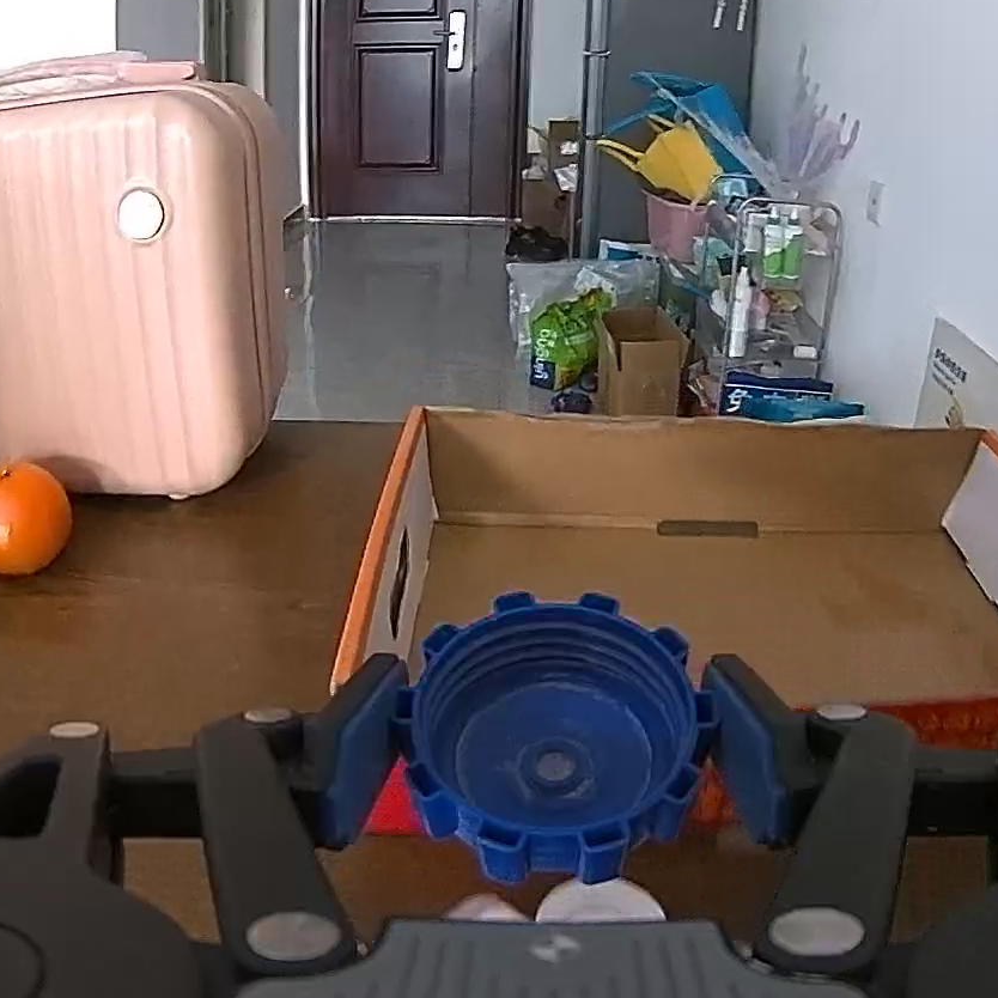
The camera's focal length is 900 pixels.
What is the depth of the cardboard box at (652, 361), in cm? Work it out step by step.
Real span ≈ 23.2 cm
Opposite edges: (598, 360), (684, 363)
Apparent span = sqrt((684 - 598)^2 + (363 - 360)^2) = 86 px
Distance = focal length * real span / apparent span = 900 * 23.2 / 86 = 242.8 cm
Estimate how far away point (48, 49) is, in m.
2.195
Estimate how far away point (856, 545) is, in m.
0.495
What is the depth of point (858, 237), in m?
1.895
